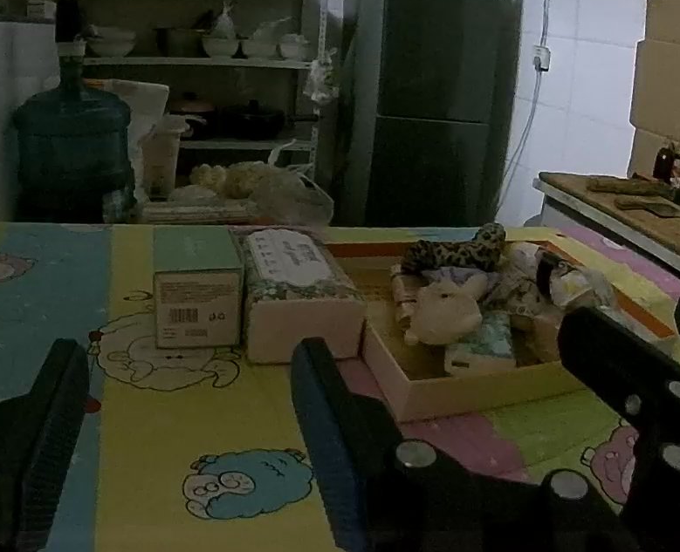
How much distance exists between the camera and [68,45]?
3.095ft

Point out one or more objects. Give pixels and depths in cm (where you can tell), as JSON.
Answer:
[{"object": "water jug", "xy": [73, 149]}, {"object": "fridge", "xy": [427, 119], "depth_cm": 216.5}, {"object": "small green-topped carton", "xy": [195, 293], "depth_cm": 37.6}, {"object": "rabbit", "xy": [444, 306], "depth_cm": 39.6}]

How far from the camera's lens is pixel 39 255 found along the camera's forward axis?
19.33 inches

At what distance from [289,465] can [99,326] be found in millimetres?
203

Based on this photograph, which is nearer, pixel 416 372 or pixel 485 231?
pixel 416 372

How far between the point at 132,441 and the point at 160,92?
1.29m

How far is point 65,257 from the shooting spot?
0.50 m

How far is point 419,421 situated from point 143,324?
22.9 cm

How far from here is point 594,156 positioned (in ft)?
6.32

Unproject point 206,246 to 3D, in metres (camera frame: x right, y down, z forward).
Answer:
(-0.104, -0.023, 0.407)

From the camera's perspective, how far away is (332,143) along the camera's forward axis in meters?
2.44

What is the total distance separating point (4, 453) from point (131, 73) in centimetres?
223.3

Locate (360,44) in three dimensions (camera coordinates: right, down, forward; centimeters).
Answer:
(12.3, -97.6, 216.0)

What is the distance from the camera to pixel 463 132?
2252 millimetres

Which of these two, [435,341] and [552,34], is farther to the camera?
[552,34]

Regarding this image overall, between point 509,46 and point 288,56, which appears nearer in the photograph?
point 288,56

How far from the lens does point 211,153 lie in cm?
209.0

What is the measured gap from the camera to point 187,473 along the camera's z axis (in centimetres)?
28.2
